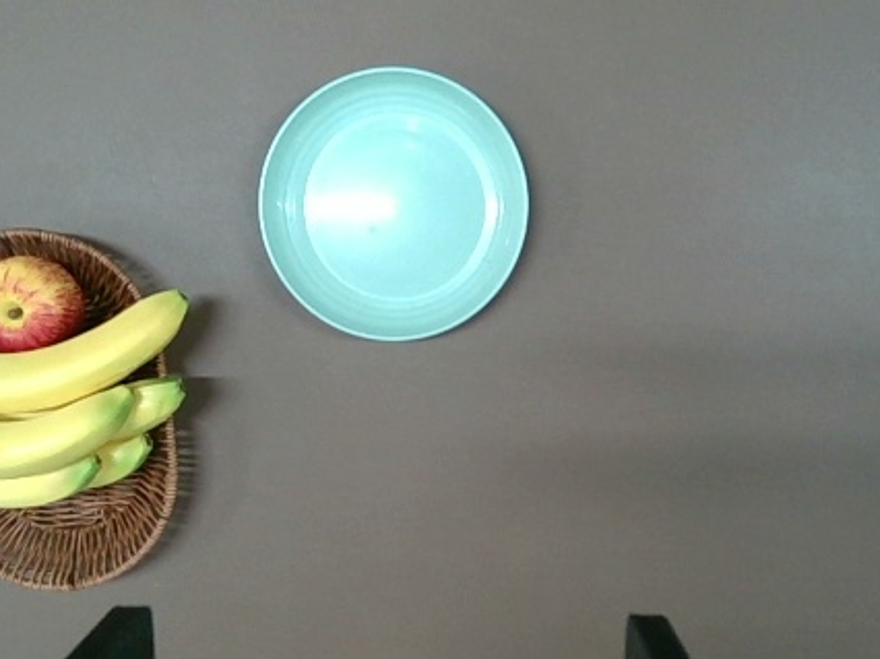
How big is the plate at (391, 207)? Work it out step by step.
True span ~ 19.7 cm
Edge pixels: (393, 69), (393, 339)
Span in the image = 339 - 69 = 270 px
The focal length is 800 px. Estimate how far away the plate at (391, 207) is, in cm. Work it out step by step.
Depth = focal length * true span / span in the image = 800 * 19.7 / 270 = 58.4 cm
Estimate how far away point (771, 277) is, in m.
0.61
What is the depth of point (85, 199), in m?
0.62
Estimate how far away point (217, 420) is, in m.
0.64
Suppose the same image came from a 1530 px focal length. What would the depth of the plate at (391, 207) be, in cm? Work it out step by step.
Depth = focal length * true span / span in the image = 1530 * 19.7 / 270 = 111.6 cm
